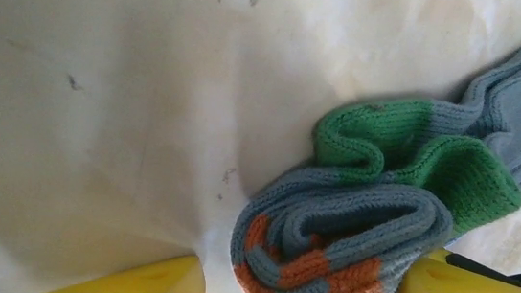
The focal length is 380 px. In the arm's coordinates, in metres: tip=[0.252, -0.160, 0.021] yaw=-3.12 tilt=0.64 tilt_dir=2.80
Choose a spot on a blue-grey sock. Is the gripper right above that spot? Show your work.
Blue-grey sock: at (376, 218)
Spot straight below the gripper: (270, 237)
Gap right in the image ≈ 0.015 m
Gap up in the image ≈ 0.018 m
Image right, in the arm's axes = (cos(yaw), sin(yaw)) = (cos(-3.12), sin(-3.12)) = (-1.000, -0.022)
Image up, in the arm's axes = (-sin(yaw), cos(yaw)) = (0.022, -1.000)
Move = gap right * image right + gap up * image up = 0.015 * (-1.000, -0.022) + 0.018 * (0.022, -1.000) = (-0.015, -0.018) m
New position = tip + move = (0.252, -0.160) + (-0.015, -0.018) = (0.237, -0.178) m
Distance to move = sqrt((-0.015)^2 + (-0.018)^2) = 0.023 m
Lined up (within 0.02 m)? 0.023 >= 0.02, so no
